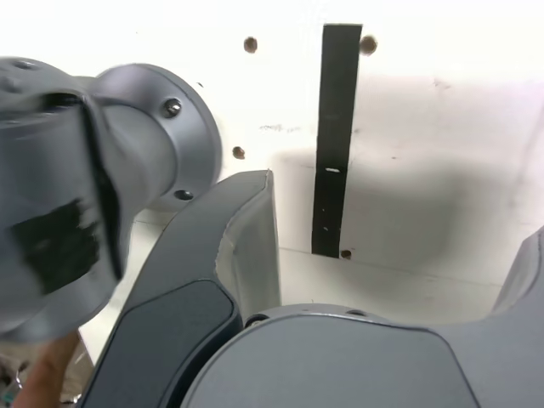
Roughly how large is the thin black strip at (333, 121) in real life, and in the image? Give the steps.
True size ≈ 14.7 cm
Edges: (321, 254), (342, 25)
Size in pixels = √((342 - 321)² + (254 - 25)²) = 230 px
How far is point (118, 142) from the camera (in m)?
0.17
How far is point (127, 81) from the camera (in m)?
0.20
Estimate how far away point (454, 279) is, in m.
0.22
